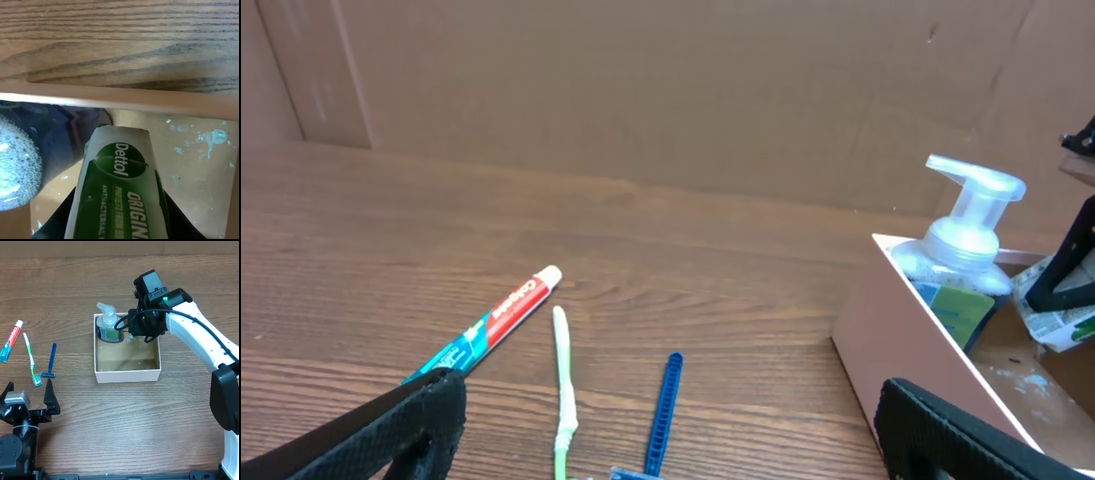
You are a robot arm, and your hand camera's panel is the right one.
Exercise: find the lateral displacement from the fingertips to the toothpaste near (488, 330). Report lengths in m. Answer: left: 0.131 m
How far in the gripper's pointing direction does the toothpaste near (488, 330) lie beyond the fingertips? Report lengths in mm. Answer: around 182 mm
